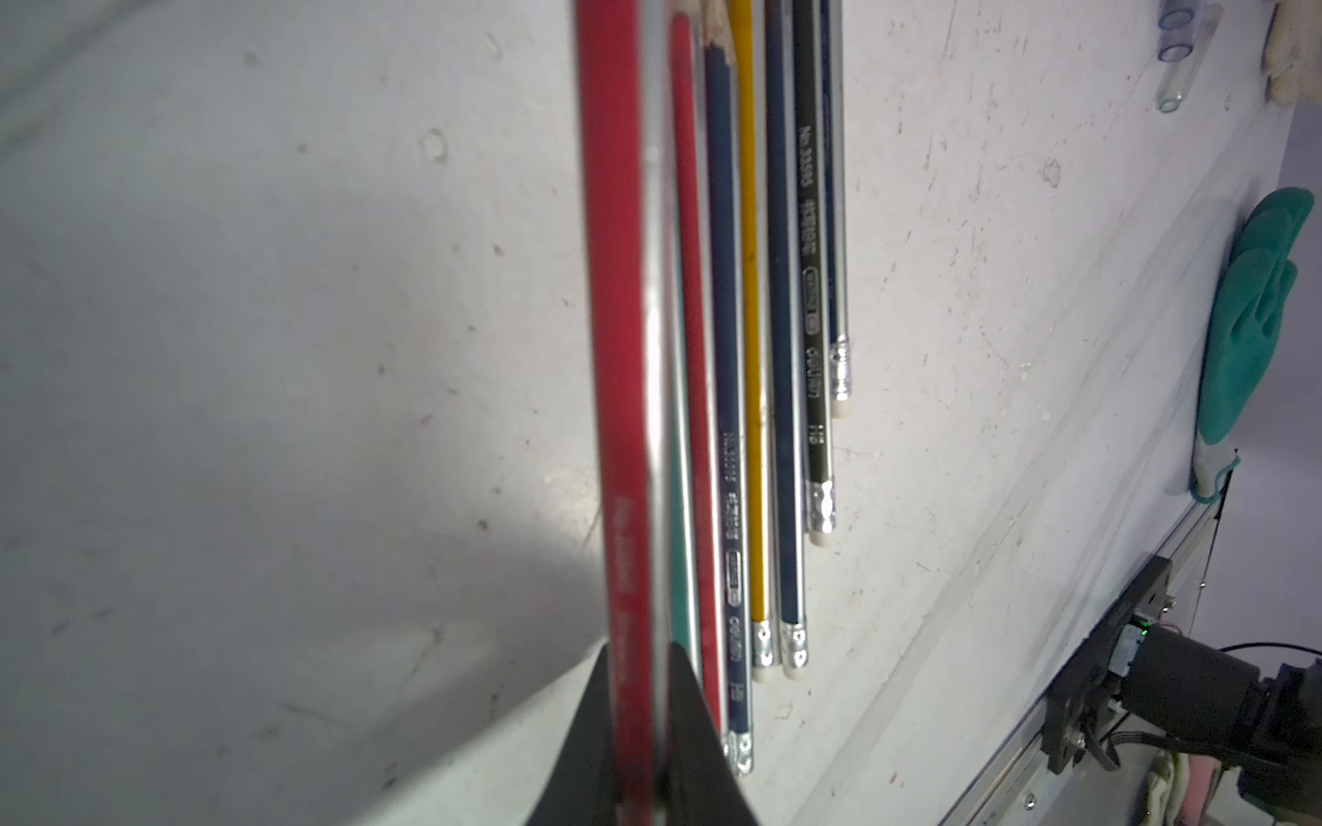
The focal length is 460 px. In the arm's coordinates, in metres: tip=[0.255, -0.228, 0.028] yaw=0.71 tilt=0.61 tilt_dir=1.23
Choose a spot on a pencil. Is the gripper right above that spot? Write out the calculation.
Pencil: pixel (750, 164)
Spot straight below the gripper: (619, 631)
Gap right in the image ~ 0.028 m
Gap up in the image ~ 0.096 m
Image right, in the arm's axes = (cos(yaw), sin(yaw)) = (cos(0.71), sin(0.71)) = (0.758, 0.652)
Image up, in the arm's axes = (-sin(yaw), cos(yaw)) = (-0.652, 0.758)
Move = gap right * image right + gap up * image up = 0.028 * (0.758, 0.652) + 0.096 * (-0.652, 0.758) = (-0.041, 0.091) m
Target = tip + move = (0.255, -0.228) + (-0.041, 0.091) = (0.214, -0.137) m
Distance to move = sqrt((-0.041)**2 + 0.091**2) = 0.100 m
Lined up (within 0.02 m)? 0.100 >= 0.02, so no
